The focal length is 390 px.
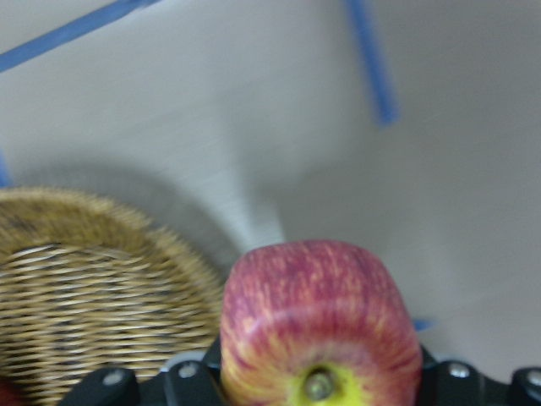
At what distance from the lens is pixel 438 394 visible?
103mm

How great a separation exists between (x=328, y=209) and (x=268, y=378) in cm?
14.3

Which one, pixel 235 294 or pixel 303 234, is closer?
pixel 235 294

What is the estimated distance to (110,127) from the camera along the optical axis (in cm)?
23.7

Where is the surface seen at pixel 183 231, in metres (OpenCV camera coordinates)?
(-0.056, 0.018, 0.240)

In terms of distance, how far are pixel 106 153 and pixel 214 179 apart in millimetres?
68

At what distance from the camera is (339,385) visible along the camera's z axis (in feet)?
0.350

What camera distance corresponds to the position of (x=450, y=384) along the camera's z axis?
0.108 metres

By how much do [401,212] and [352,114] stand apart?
65 millimetres

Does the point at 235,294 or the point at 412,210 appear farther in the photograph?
the point at 412,210

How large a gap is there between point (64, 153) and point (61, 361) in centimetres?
13.1

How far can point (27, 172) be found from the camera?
0.242m

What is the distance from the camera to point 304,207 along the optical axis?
0.773 ft

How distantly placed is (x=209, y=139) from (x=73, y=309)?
135 millimetres

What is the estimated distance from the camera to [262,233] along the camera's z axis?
23.8cm

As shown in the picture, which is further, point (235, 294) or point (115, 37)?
point (115, 37)

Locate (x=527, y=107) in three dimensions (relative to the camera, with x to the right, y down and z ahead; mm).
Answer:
(145, -54, 223)

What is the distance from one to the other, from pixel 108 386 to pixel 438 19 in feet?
0.776

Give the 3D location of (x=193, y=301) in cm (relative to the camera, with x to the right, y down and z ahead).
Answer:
(-4.8, 5.9, 23.3)

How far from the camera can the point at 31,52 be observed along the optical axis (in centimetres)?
23.5

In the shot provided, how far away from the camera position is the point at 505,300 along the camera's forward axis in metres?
0.235
